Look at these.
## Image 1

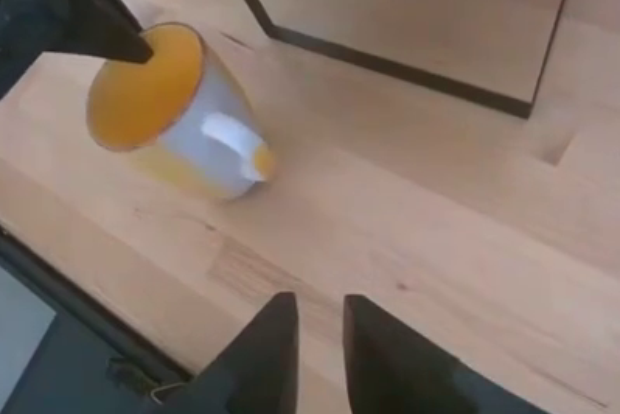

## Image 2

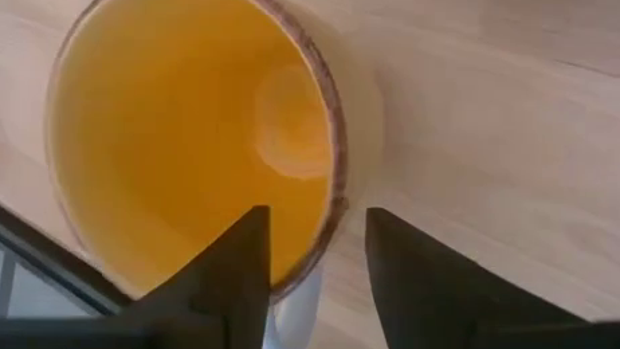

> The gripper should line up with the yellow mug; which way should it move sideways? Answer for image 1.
left
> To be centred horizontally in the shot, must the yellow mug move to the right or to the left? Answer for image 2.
right
